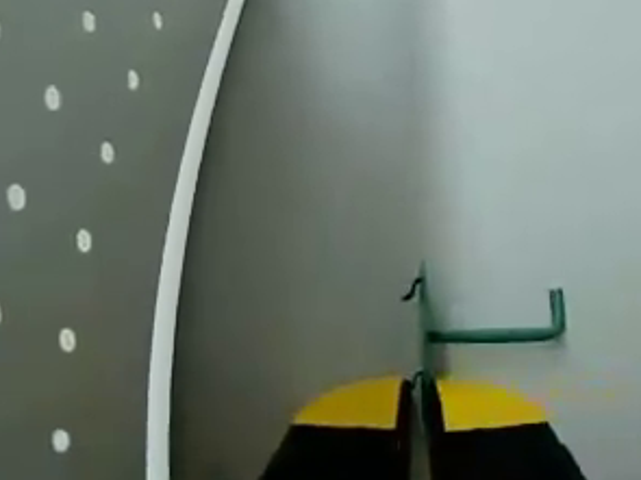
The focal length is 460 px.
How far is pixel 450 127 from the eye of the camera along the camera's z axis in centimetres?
15.3

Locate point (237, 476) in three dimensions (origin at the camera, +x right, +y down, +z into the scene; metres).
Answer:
(-0.029, 0.075, 0.130)

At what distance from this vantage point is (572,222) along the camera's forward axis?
132 mm

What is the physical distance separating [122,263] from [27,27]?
0.232 feet

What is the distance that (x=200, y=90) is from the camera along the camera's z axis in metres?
0.172

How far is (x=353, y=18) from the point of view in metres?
0.182

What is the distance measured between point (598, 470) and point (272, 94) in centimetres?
17.5

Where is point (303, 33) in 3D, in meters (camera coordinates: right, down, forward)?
(-0.010, -0.088, 0.184)

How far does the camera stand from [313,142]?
16.4cm

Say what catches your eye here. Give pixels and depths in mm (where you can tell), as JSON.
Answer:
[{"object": "green wire hook", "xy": [489, 335]}, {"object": "white table", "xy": [624, 68], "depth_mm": 144}]

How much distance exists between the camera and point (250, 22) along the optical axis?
0.194 m

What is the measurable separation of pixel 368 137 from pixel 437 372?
0.083 metres

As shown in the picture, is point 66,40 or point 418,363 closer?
point 66,40

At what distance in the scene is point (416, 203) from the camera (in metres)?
0.147

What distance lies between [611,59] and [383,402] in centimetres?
15.6

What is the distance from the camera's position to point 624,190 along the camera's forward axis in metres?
0.130

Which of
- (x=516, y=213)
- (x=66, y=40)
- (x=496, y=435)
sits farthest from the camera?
(x=516, y=213)

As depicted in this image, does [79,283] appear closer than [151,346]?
Yes
